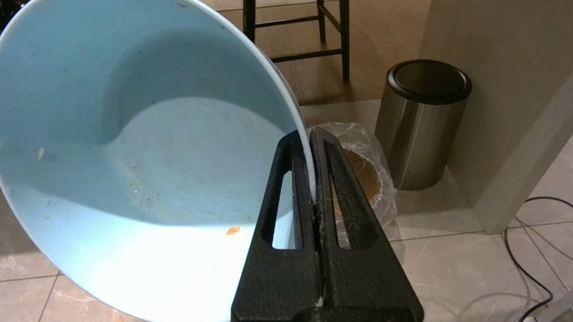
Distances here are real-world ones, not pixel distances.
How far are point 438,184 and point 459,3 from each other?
498mm

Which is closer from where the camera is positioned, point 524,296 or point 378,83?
point 524,296

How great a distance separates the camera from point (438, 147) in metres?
0.91

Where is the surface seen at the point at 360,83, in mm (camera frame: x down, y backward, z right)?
(-330, -1463, 311)

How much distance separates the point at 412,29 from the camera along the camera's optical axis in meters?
1.81

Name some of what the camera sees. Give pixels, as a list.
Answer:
- pale-blue dish (112, 163)

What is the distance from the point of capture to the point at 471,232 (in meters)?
0.91

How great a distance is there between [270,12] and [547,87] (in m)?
1.67

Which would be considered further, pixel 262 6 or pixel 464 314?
pixel 262 6

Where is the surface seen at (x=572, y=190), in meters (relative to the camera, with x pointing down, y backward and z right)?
(0.083, -0.999, 0.819)

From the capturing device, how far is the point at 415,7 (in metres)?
2.02

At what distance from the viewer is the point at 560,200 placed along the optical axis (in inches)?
38.34

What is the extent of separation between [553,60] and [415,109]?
10.85 inches

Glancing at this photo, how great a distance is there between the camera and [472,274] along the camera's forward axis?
836 millimetres

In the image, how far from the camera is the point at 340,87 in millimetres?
1442

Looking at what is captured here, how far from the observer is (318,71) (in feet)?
5.06

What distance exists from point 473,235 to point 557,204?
283 millimetres

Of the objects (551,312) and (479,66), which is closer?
(551,312)
